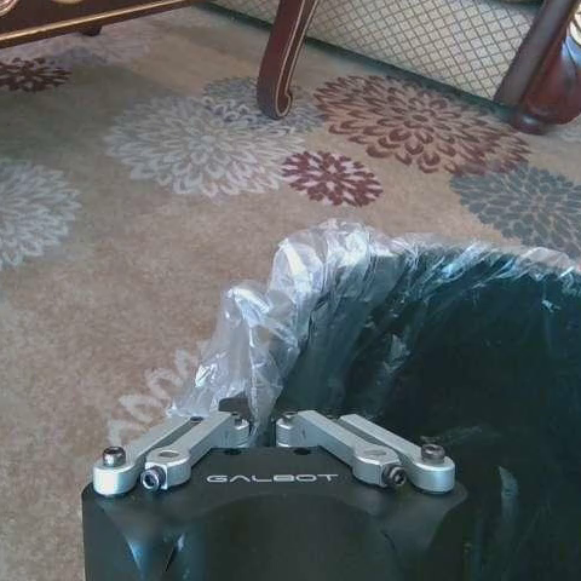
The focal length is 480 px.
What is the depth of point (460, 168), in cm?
111.4
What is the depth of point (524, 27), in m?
1.193
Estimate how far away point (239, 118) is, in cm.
116.0
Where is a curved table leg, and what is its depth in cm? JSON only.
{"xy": [295, 17], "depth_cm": 101.7}
